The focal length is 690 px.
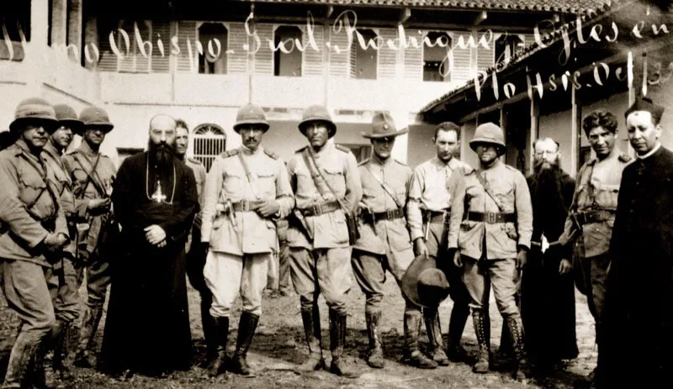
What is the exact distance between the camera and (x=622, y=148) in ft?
37.2

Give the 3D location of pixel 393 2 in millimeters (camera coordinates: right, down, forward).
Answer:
(1596, -5413, 19297)

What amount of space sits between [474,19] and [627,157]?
52.9 feet

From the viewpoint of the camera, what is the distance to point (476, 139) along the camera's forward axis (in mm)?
5922

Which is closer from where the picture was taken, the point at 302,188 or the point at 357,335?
the point at 302,188

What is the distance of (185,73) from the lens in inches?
802

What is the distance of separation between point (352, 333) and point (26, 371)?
144 inches

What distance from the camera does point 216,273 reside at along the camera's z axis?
18.7 ft

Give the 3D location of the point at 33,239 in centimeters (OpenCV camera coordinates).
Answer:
(-204, 30, 461)

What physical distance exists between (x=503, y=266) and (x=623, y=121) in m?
6.49

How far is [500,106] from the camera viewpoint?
636 inches

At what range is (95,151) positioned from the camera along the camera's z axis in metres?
6.23

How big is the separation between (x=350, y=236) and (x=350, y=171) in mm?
575

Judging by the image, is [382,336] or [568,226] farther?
[382,336]

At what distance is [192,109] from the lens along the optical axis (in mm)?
20094

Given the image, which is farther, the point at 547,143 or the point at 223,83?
the point at 223,83

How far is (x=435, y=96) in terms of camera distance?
20828 millimetres

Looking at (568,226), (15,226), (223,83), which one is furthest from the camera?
(223,83)

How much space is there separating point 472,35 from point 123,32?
10417 mm

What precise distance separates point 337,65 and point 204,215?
15.6 m

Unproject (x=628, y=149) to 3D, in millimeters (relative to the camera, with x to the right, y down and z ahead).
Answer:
(4433, -689, 10414)

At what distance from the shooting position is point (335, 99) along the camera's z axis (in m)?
20.4

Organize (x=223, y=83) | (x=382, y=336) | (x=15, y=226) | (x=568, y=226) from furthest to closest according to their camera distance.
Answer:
(x=223, y=83) → (x=382, y=336) → (x=568, y=226) → (x=15, y=226)
